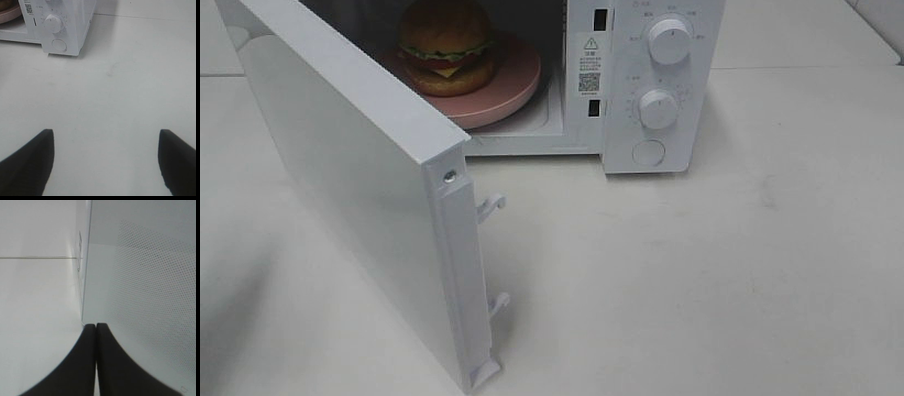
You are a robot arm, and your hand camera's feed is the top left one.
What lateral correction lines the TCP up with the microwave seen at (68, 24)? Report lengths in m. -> 0.079 meters left
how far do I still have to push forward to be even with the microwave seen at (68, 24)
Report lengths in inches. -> 15.0 inches
